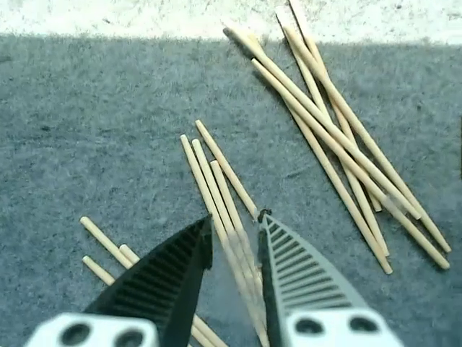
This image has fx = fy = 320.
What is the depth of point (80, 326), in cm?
7.4
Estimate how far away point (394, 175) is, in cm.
22.6
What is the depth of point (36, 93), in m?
0.244
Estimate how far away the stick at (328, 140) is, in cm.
22.0
